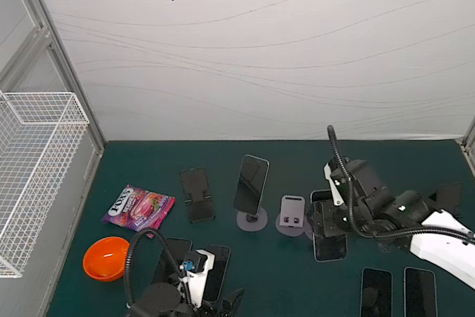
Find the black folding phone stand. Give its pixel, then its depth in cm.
(195, 182), 102.2 cm
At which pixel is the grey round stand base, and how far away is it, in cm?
(248, 221), 105.4 cm
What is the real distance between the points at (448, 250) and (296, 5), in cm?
67.1
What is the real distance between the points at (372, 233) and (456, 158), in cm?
80.4
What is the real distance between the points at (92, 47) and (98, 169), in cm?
37.1
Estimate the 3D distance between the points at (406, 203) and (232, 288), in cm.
50.5
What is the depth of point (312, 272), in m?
0.948
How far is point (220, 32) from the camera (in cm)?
97.6
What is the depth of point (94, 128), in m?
1.196
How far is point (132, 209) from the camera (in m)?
1.047
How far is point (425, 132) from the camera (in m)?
1.219
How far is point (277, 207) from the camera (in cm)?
99.8
